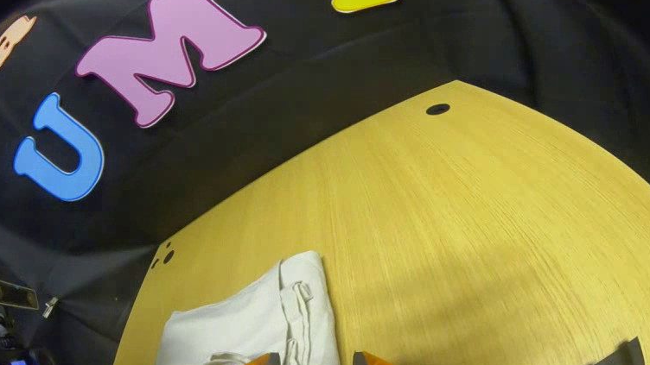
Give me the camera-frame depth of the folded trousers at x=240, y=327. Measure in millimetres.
308 millimetres
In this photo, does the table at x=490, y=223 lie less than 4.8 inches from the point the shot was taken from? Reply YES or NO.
NO
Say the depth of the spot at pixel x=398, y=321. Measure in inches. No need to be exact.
10 inches
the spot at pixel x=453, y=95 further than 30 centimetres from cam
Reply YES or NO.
YES
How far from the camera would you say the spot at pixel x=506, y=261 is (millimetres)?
230 millimetres
